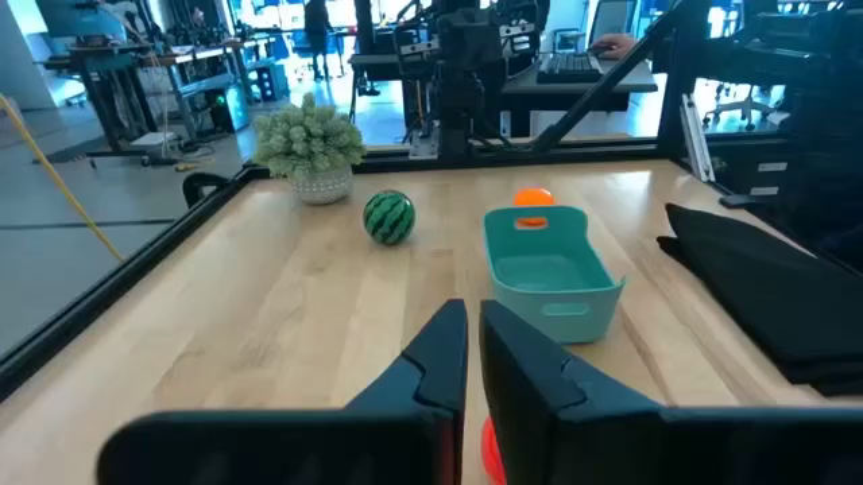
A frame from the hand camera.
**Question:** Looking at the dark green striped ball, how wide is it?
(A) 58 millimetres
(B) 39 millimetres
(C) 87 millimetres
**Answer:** A

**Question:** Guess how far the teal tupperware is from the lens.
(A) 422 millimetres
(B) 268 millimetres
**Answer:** A

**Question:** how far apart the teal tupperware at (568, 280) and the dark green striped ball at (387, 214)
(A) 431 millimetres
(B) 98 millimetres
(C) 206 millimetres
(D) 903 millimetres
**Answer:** C

